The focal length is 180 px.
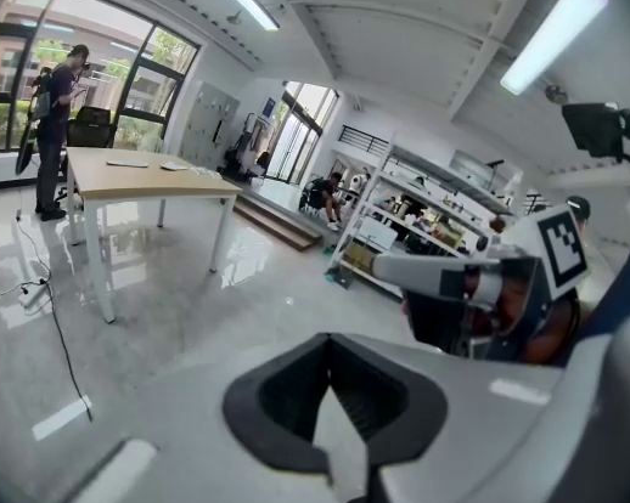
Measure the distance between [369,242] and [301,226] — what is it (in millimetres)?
1187

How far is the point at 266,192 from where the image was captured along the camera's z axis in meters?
4.090

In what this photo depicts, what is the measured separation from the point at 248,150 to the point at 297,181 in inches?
148.87

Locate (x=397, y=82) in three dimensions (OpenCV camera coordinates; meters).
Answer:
(1.158, -2.415, 1.882)

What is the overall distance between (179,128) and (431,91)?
3.810 m

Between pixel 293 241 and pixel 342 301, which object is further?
pixel 293 241

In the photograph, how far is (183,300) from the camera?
106.9 centimetres

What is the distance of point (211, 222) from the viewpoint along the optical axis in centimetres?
216.8

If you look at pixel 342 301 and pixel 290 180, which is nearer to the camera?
pixel 342 301

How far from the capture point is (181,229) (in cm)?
176.1

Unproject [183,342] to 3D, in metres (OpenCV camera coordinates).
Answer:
(-0.730, 0.507, 0.844)

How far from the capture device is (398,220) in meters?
2.095

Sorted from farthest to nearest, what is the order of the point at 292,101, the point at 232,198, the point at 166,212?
the point at 292,101, the point at 166,212, the point at 232,198

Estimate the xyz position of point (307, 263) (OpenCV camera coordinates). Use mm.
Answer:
(-101, 149, 2353)

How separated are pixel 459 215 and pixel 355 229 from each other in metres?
1.306

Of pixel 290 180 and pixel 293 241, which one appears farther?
pixel 290 180

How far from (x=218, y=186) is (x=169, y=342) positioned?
0.970 meters

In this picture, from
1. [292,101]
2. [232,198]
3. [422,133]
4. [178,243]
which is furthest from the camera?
[422,133]

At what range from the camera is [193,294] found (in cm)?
116.2

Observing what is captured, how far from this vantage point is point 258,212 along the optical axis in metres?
2.966

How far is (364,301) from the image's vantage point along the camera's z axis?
6.751ft

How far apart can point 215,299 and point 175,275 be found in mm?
384

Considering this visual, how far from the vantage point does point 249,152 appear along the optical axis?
147.06 inches
